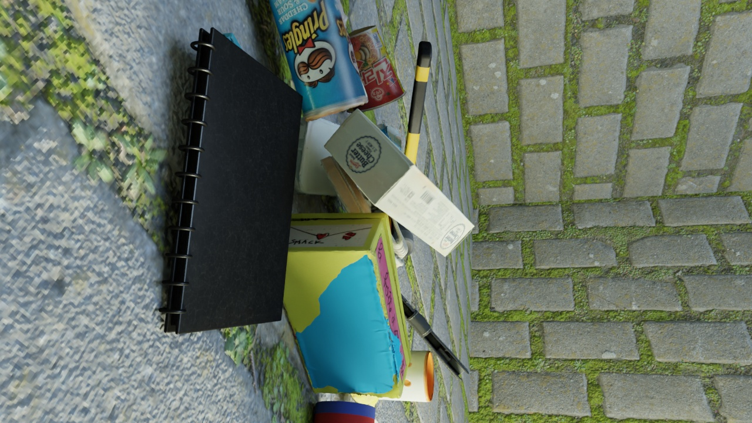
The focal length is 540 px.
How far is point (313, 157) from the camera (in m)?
0.677
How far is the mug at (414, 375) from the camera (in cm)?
90.9
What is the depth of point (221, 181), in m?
0.461
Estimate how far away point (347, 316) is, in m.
0.586
